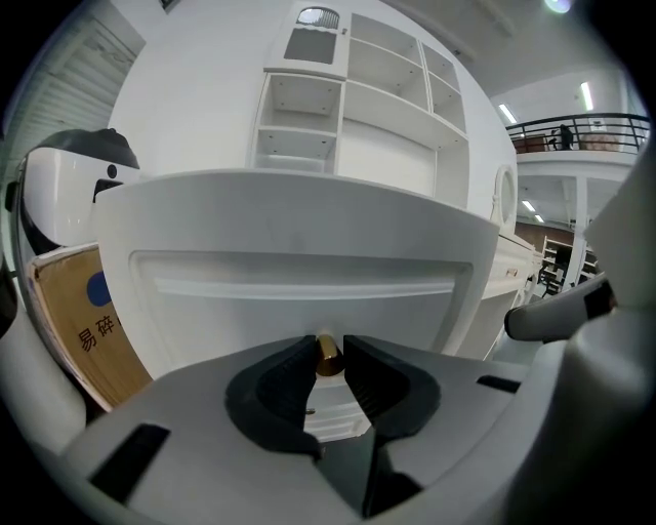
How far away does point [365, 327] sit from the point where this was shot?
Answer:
From where the picture was taken, point [365, 327] is about 11.0 centimetres away.
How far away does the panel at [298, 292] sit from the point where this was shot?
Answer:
From where the picture was taken, the panel at [298, 292] is about 10.1 centimetres away.
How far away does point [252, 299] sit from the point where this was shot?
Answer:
From where the picture was taken, point [252, 299] is about 9.7 centimetres away.
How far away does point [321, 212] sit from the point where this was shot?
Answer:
From where the picture was taken, point [321, 212] is about 9.0 centimetres away.
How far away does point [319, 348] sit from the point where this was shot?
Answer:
From where the picture was taken, point [319, 348] is about 9.7 centimetres away.
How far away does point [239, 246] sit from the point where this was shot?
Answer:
From where the picture was taken, point [239, 246] is about 8.8 centimetres away.
